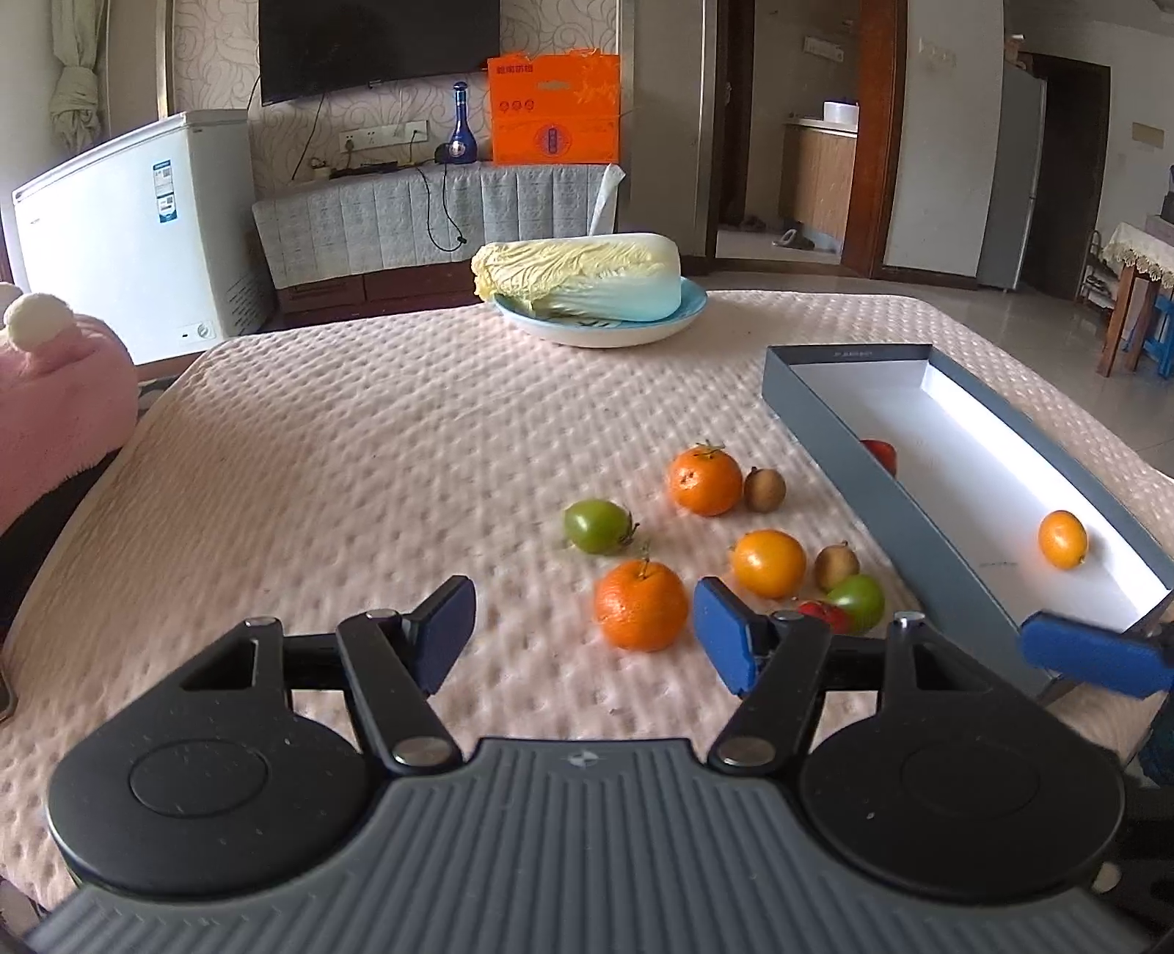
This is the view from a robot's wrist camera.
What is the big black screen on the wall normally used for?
It is a television, normally used for watching programmes and films.
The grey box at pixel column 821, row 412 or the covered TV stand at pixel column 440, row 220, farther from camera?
the covered TV stand
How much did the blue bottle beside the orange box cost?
The photo doesn't show what the bottle cost, so I can't tell.
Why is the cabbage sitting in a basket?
The cabbage isn't in a basket; it is lying on a plate.
